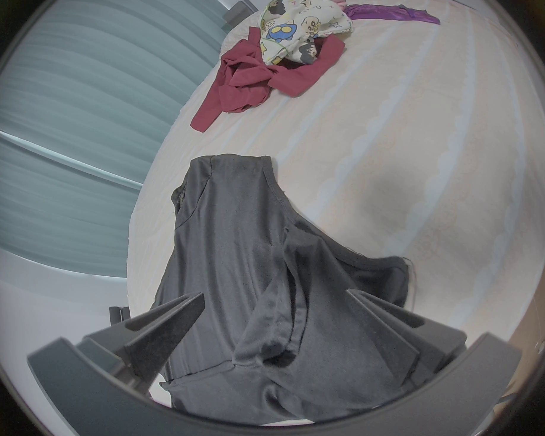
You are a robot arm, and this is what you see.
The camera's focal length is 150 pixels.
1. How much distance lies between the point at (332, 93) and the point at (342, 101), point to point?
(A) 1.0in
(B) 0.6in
A
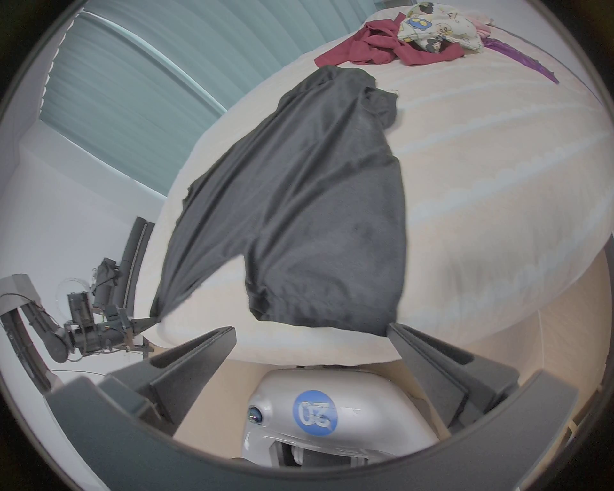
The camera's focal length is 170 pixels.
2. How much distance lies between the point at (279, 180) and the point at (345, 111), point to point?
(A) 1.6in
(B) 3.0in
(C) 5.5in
C
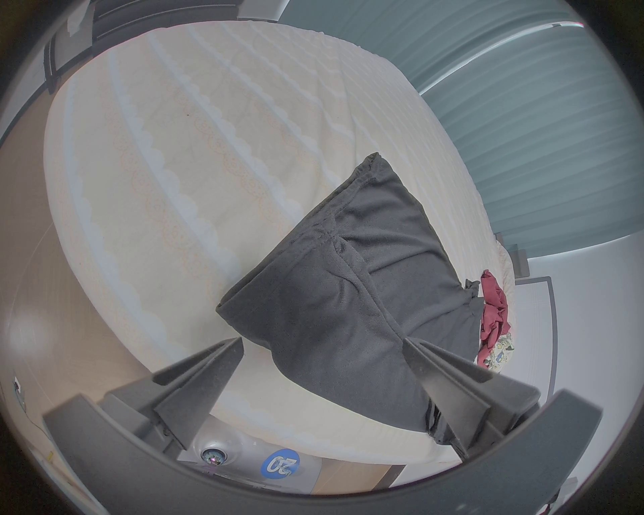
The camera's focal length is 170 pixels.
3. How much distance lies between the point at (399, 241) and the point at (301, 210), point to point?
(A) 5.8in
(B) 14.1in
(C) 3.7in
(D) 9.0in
A
